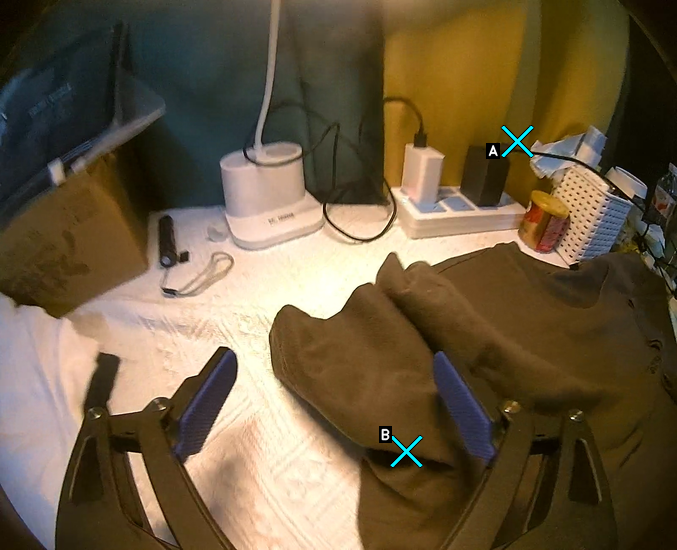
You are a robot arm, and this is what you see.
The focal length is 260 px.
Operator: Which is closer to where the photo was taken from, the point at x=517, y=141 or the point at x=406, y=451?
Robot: The point at x=406, y=451.
